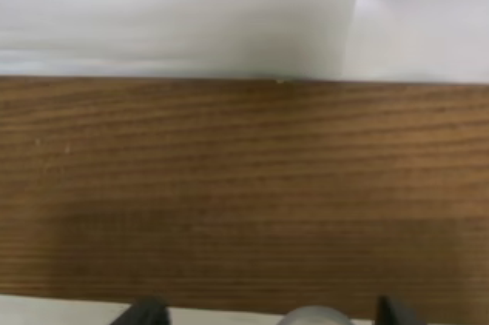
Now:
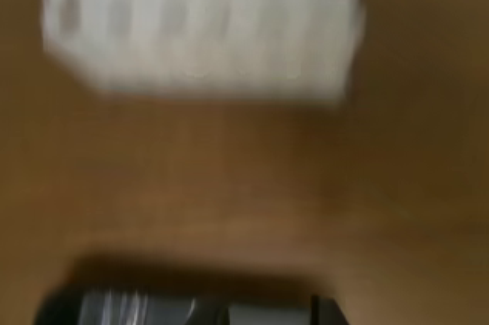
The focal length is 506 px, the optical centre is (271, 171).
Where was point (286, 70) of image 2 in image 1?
out of view
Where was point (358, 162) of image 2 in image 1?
out of view
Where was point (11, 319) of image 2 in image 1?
out of view
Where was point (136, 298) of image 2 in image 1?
out of view
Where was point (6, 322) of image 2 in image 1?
out of view
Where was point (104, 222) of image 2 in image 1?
out of view
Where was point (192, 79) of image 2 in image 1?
out of view
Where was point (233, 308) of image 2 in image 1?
out of view
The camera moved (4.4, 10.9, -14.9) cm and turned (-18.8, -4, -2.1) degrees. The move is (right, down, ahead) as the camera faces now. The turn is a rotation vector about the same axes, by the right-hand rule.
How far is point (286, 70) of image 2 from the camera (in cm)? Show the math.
Match in image 1: out of view, so can't triangulate
Depth by eye ≈ 32.1 cm
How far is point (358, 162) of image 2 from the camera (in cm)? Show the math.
Match in image 1: out of view, so can't triangulate
Depth by eye ≈ 34.8 cm
